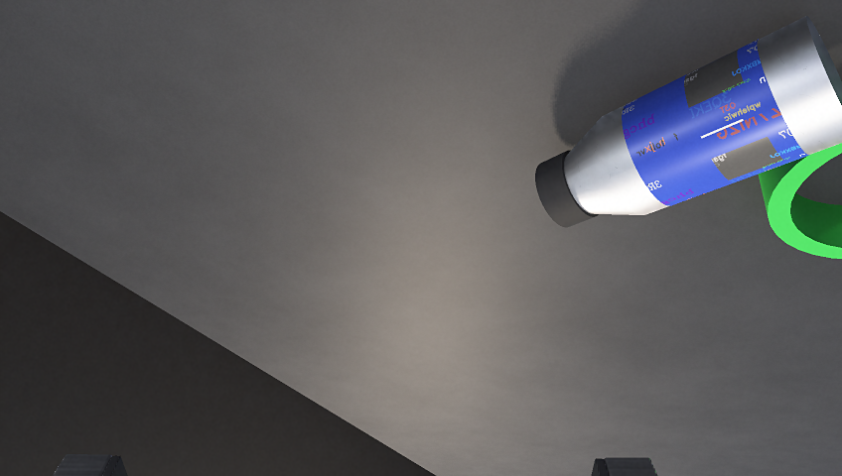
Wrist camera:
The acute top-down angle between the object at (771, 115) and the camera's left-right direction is 44 degrees.
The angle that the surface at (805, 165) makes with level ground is 1 degree.
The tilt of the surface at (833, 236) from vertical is 0 degrees.
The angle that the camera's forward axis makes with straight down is 56 degrees.
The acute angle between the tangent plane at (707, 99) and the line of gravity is 18 degrees.
